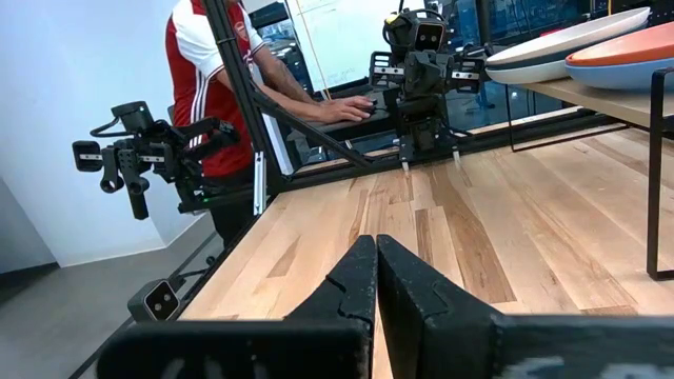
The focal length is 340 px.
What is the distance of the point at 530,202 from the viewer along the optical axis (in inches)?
18.96

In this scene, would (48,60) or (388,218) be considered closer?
(388,218)

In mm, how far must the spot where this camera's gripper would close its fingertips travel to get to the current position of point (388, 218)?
449

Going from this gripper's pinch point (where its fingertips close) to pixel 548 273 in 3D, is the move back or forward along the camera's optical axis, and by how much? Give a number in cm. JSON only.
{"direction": "forward", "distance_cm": 23.5}

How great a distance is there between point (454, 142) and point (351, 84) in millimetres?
2775

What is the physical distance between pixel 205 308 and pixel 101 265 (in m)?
3.266

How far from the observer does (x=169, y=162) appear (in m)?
0.809

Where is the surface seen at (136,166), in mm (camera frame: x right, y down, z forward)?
(-457, -53, 750)

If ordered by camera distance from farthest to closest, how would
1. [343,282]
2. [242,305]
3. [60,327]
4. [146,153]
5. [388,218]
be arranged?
1. [60,327]
2. [146,153]
3. [388,218]
4. [242,305]
5. [343,282]

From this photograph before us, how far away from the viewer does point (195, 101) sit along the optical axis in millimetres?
940

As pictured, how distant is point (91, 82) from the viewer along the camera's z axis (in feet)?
8.262

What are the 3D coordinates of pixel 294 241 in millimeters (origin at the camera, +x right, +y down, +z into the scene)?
(-81, 84, 565)

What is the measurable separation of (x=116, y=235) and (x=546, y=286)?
343.8cm

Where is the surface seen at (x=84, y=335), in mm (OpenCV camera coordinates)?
(-1558, 869, 2037)

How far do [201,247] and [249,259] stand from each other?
2.442 meters

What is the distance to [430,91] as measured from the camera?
55.2 centimetres

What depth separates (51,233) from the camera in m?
3.044

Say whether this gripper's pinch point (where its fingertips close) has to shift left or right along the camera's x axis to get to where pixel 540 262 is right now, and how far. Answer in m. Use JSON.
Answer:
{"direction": "right", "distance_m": 0.199}

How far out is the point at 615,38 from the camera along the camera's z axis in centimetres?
41.0

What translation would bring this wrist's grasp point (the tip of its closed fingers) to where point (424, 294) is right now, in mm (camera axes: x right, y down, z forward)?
(5, 2, -42)

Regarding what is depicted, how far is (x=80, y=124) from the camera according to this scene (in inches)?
103.26

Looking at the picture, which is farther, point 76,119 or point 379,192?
point 76,119

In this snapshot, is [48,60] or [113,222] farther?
[113,222]

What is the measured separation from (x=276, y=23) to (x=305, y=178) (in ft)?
10.261

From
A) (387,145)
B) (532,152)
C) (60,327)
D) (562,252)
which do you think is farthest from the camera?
(60,327)

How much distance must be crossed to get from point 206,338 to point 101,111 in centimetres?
321.3

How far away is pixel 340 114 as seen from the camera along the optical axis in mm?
1007
